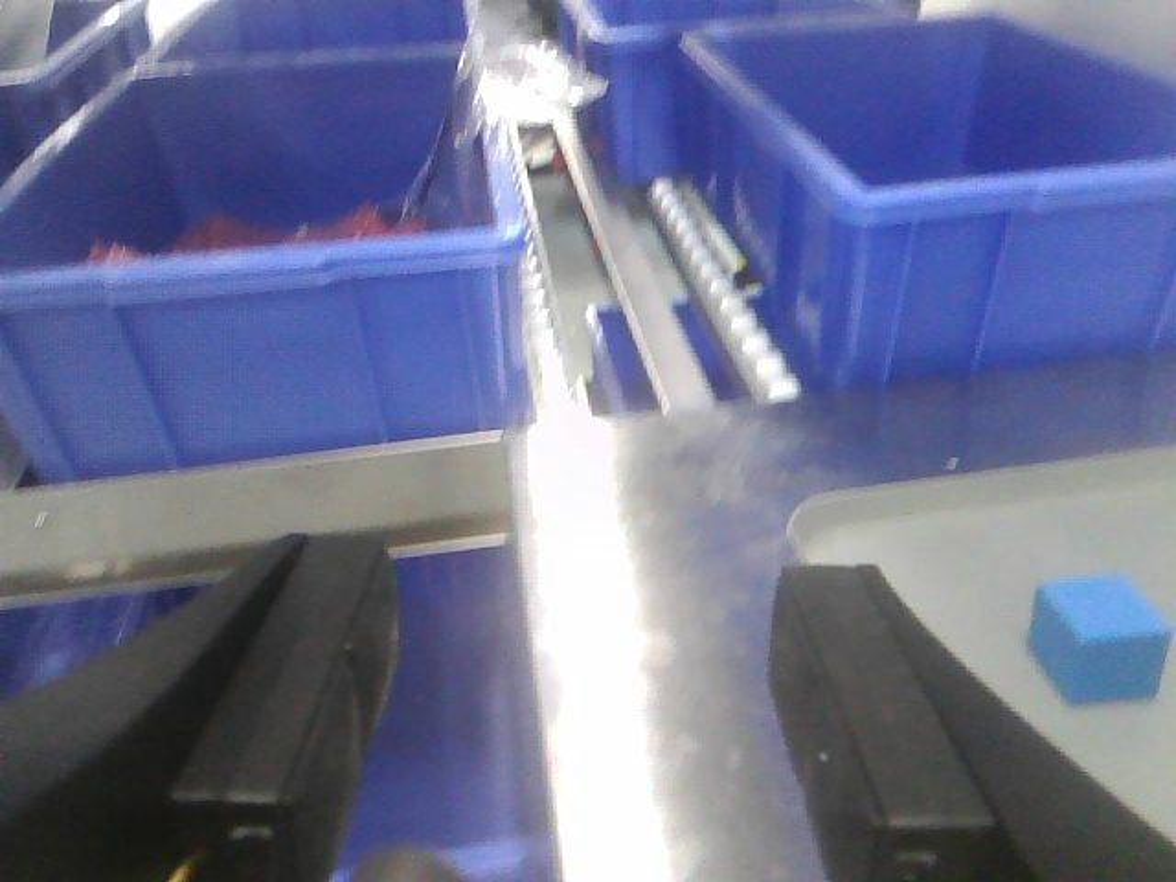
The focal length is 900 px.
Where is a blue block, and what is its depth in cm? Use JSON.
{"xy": [1099, 642], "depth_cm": 34.6}
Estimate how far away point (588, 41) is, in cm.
103.7
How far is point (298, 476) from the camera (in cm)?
61.3
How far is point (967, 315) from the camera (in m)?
0.614
